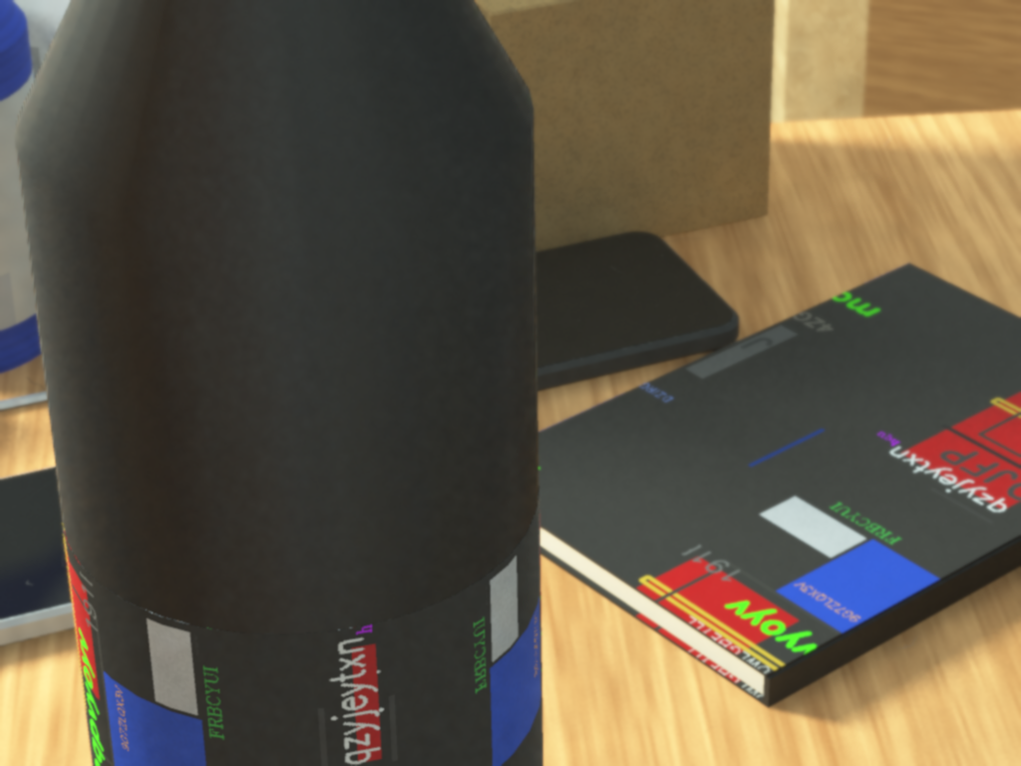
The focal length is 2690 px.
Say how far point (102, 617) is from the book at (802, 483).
~32.2 cm
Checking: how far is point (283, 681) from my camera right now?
~46.6 cm
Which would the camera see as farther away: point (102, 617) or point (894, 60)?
point (894, 60)
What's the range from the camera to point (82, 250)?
~43.5 cm
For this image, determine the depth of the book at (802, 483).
~76.1 cm
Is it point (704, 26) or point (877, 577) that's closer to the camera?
point (877, 577)
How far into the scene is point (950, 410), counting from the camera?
~79.2 cm
